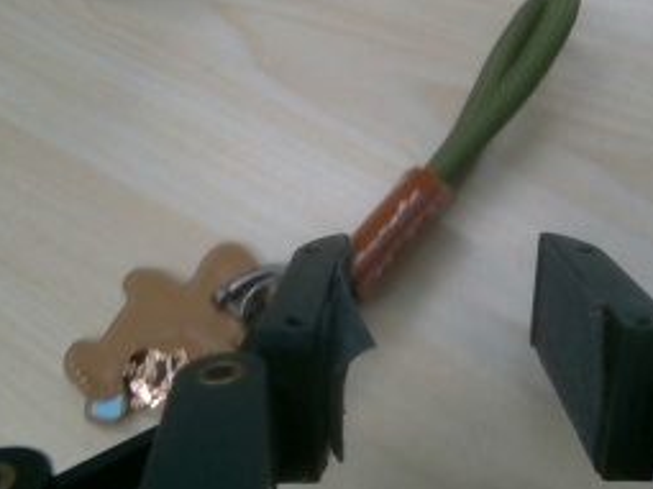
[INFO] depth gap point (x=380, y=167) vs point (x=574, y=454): 3.7 centimeters
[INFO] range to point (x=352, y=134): 15.6 centimeters
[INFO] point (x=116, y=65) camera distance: 19.5 centimeters
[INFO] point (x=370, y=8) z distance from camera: 16.8 centimeters
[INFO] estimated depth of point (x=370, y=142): 15.3 centimeters
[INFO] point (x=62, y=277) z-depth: 17.3 centimeters
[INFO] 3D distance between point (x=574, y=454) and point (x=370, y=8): 13.5 centimeters
